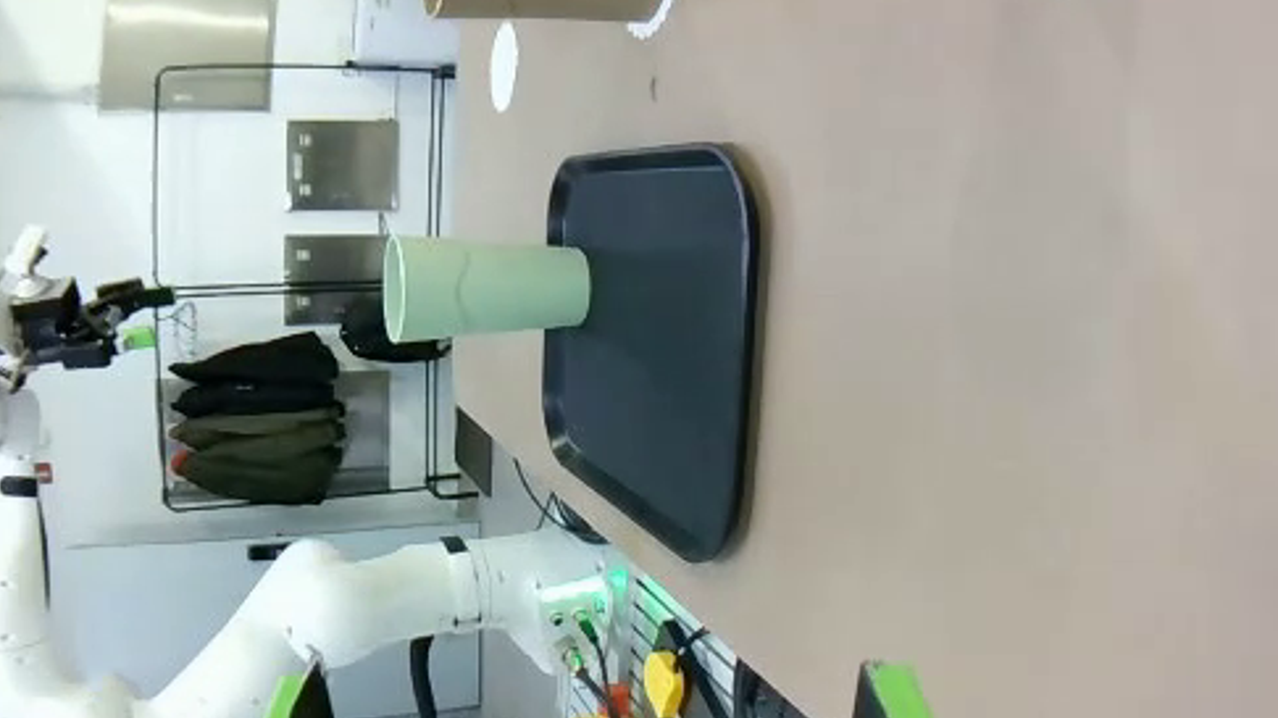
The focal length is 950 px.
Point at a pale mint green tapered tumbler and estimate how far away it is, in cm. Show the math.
Position in the image: (445, 285)
Endpoints: (487, 245), (487, 332)
Size in pixels = 332 − 245 = 87 px
True size ≈ 6.8 cm
Distance = focal length × true size / size in pixels = 950 × 6.8 / 87 = 74.3 cm
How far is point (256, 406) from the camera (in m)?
4.047
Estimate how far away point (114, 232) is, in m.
3.956
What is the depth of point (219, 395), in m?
3.979
